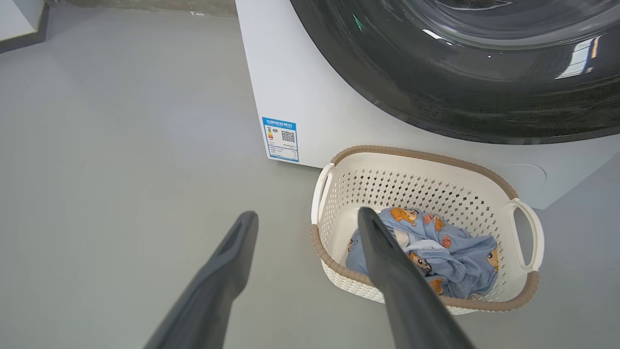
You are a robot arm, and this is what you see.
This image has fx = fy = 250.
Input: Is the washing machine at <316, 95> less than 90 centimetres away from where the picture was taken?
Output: Yep
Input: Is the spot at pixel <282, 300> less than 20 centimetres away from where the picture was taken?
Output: Nope
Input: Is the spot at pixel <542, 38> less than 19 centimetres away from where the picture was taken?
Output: Nope
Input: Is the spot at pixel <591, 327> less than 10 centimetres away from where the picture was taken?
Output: Nope
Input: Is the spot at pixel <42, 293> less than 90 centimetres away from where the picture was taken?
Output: Yep
